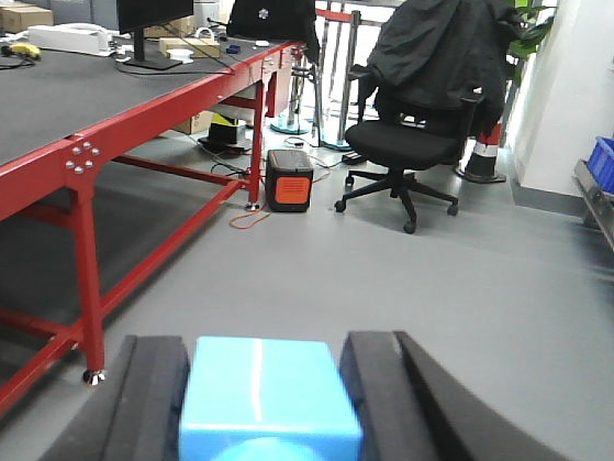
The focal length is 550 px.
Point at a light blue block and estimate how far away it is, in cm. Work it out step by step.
Position in the image: (270, 434)
Edge pixels: (180, 422), (358, 422)
Span in the image = 358 − 180 = 178 px
Actual span ≈ 2.7 cm
Depth = focal length × actual span ÷ span in the image = 550 × 2.7 ÷ 178 = 8.3 cm
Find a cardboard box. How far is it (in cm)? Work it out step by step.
Position in the image: (19, 18)
Edge pixels: (2, 21), (52, 16)
Span in the image = √((52 − 2)² + (21 − 16)²) = 50 px
Actual span ≈ 21.4 cm
Depth = focal length × actual span ÷ span in the image = 550 × 21.4 ÷ 50 = 235.4 cm
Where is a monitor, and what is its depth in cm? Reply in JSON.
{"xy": [146, 2], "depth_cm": 192.6}
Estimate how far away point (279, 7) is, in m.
2.740
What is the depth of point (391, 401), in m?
0.090
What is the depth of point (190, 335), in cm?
187.0
